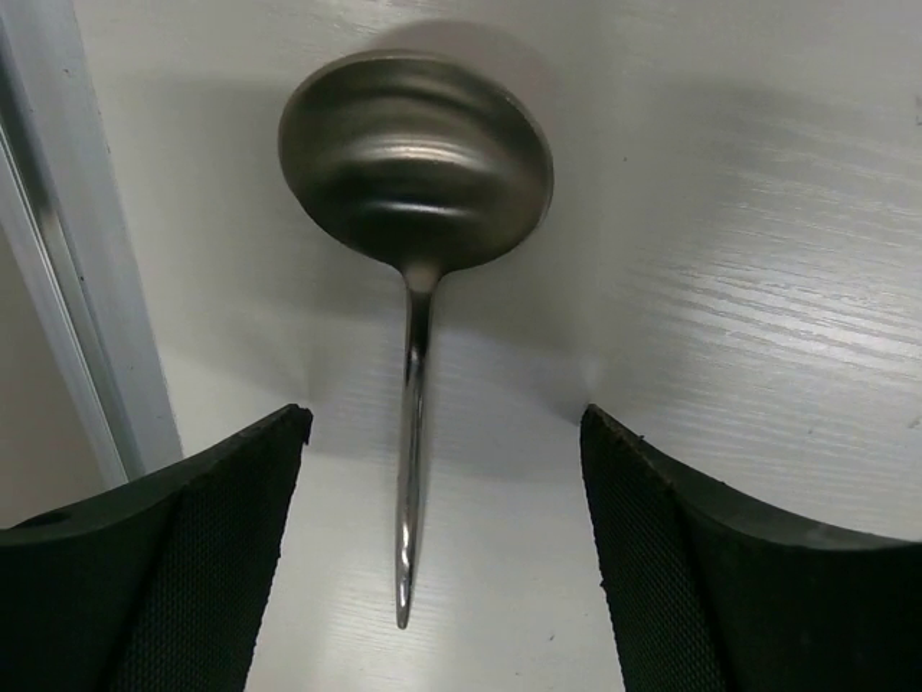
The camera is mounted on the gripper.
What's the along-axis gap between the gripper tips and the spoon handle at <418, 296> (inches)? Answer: approximately 0.3 inches
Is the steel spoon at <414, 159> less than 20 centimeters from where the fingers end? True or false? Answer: true
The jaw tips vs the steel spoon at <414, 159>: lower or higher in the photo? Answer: lower
